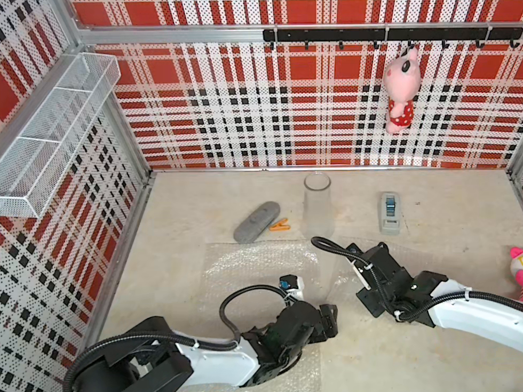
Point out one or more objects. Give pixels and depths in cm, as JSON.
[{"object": "grey oval case", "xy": [254, 225], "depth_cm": 106.1}]
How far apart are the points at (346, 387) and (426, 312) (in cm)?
33.1
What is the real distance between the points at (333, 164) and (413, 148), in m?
0.261
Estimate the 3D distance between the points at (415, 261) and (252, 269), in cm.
42.3
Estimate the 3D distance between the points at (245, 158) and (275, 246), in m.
0.372
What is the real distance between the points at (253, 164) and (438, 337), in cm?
76.5
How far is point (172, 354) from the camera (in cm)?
49.3
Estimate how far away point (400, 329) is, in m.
0.906
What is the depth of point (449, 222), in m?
1.107
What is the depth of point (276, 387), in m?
0.819
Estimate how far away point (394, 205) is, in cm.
108.0
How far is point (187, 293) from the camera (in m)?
0.971
